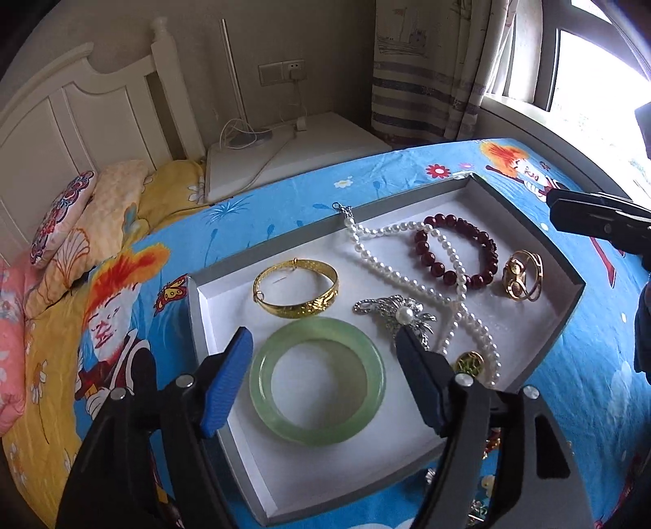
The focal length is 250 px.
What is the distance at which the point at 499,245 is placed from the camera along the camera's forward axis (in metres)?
0.200

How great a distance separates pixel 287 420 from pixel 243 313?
87 millimetres

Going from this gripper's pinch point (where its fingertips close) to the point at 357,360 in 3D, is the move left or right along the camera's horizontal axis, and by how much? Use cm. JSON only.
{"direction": "right", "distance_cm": 2.1}

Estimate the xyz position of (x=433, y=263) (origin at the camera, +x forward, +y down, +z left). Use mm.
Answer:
(183, -4, -85)

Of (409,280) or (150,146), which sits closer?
(409,280)

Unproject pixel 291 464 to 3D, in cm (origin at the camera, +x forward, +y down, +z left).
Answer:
(11.2, 11.5, 1.9)

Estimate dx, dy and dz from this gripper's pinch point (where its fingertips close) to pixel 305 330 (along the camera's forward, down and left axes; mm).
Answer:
(16, 2, 11)

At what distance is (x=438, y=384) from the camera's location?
7.0cm

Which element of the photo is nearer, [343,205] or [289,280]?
[289,280]

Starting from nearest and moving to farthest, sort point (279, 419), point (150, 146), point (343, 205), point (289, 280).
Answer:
1. point (279, 419)
2. point (289, 280)
3. point (343, 205)
4. point (150, 146)

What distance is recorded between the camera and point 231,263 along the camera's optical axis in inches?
6.90

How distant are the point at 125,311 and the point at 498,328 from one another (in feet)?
1.079

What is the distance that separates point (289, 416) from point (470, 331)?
0.135 metres

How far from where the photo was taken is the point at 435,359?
3.27 inches

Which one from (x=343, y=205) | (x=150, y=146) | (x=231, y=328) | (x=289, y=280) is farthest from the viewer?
(x=150, y=146)

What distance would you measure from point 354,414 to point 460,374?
0.271ft

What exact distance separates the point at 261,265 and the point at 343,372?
0.099 m

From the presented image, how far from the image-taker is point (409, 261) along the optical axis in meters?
0.195

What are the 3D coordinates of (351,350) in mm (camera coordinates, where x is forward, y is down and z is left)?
(151, 52, -17)

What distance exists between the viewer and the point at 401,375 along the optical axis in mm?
142

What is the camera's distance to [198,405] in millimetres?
65

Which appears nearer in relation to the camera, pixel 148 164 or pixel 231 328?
pixel 231 328

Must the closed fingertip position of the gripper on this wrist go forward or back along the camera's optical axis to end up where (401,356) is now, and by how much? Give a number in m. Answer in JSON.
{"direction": "back", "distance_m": 0.026}

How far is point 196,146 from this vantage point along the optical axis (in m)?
0.742

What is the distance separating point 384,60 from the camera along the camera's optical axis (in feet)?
1.813

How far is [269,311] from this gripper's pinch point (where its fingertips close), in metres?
0.047

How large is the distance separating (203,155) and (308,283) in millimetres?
846
